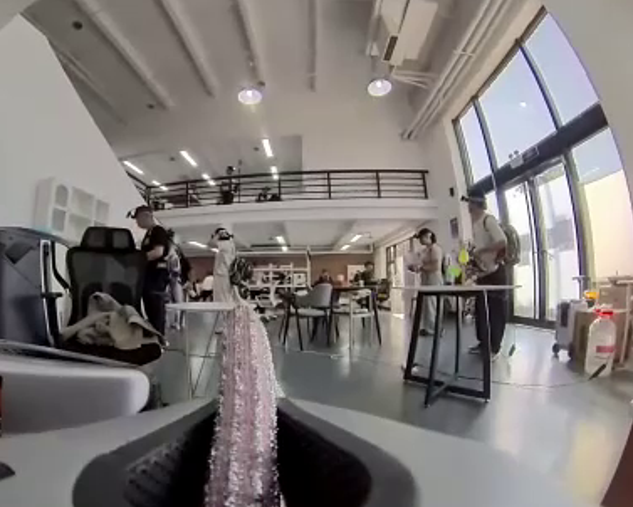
**Please report the distance between the lens and the spot at pixel x=106, y=108.
A. 16.0 feet
B. 7.7 feet**
A. 16.0 feet

**Which of the spot at pixel x=158, y=304 and the spot at pixel x=277, y=214 is the camera farther from?
A. the spot at pixel x=277, y=214
B. the spot at pixel x=158, y=304**
A. the spot at pixel x=277, y=214

**How far back from the spot at pixel x=434, y=104 is the spot at pixel x=378, y=163 along the optical axis?
A. 0.9 feet
B. 4.3 feet
C. 2.0 feet
D. 0.4 feet**
B. 4.3 feet

**What distance is the spot at pixel x=89, y=121 from the camera at?
A. 16.8 feet
B. 3.6 feet
C. 7.7 feet
D. 36.5 feet**
C. 7.7 feet

**Find the distance between the spot at pixel x=371, y=465 and the camera.
A. 0.2 feet
B. 0.1 feet**
A. 0.2 feet

**If you measured straight from the spot at pixel x=277, y=214 to the spot at pixel x=378, y=163 with a ruler, what would you get?
A. 18.1 feet
B. 9.7 feet**
B. 9.7 feet

